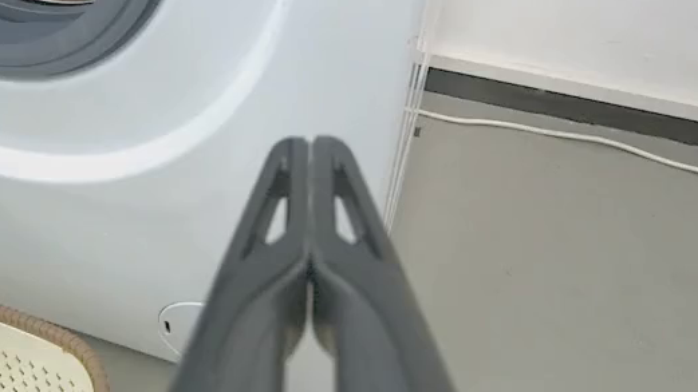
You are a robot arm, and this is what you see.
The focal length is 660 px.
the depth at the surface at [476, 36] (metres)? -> 0.906 m.
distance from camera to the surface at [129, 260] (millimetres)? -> It's 516 mm away.
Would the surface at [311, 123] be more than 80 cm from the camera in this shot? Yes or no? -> no
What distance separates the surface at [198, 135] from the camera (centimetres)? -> It's roughly 40.5 cm from the lens.
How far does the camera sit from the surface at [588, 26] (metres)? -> Maybe 0.859 m.
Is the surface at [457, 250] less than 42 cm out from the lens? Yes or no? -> no
